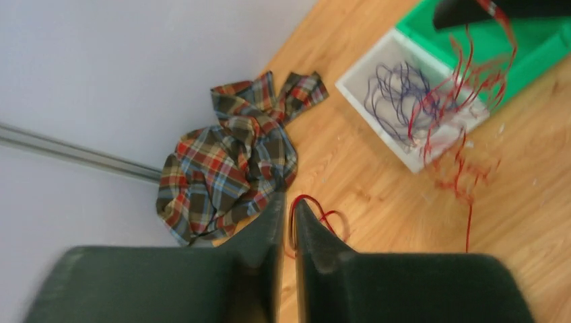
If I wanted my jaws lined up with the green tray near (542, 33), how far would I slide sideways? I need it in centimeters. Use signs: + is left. -31.5
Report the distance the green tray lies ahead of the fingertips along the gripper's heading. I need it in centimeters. 28.6
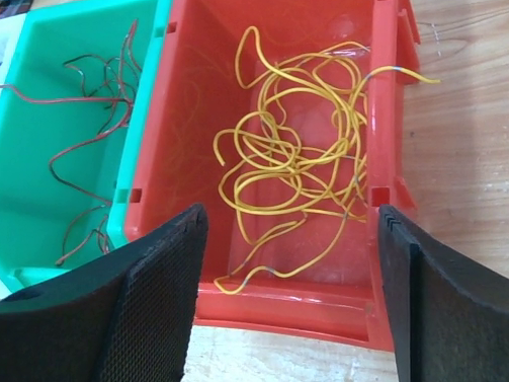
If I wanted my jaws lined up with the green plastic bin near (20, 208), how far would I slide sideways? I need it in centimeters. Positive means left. +17.3
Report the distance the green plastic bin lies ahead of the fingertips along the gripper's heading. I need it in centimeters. 6.8
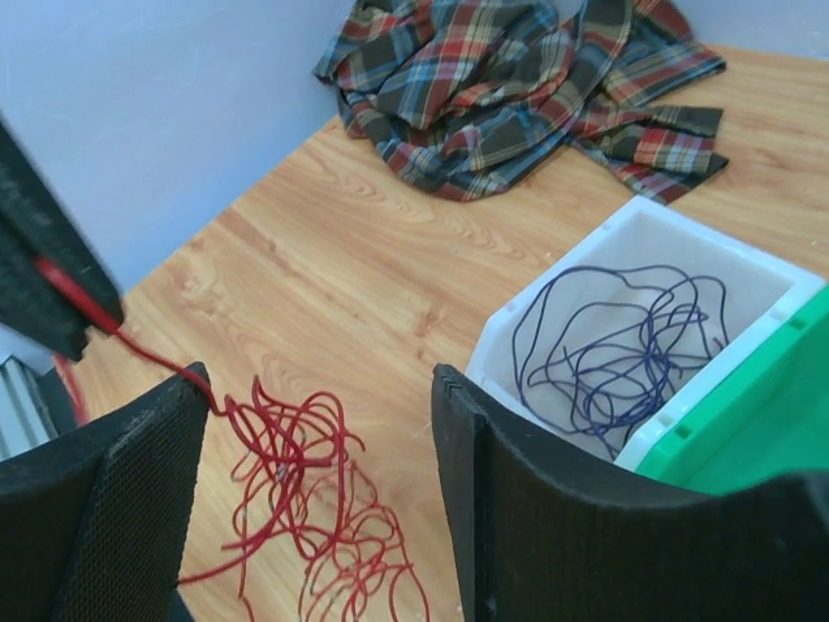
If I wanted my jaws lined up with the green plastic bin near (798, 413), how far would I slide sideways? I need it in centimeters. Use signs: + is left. -28.4
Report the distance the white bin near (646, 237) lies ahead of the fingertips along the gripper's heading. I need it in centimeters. 20.0
